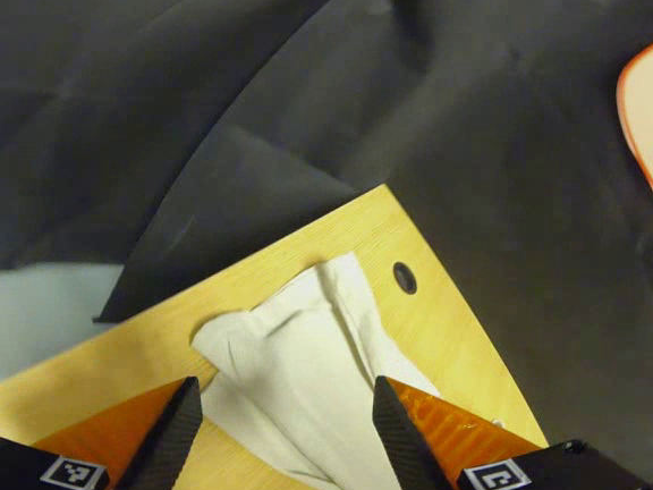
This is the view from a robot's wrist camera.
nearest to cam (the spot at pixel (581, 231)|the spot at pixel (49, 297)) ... spot at pixel (581, 231)
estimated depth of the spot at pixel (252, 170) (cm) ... 59.1
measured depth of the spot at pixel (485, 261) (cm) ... 57.9
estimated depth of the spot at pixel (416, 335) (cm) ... 49.1
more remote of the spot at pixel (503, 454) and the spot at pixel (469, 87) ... spot at pixel (469, 87)
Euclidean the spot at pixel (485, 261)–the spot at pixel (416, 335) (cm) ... 20.3
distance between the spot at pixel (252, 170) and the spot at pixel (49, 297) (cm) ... 60.8
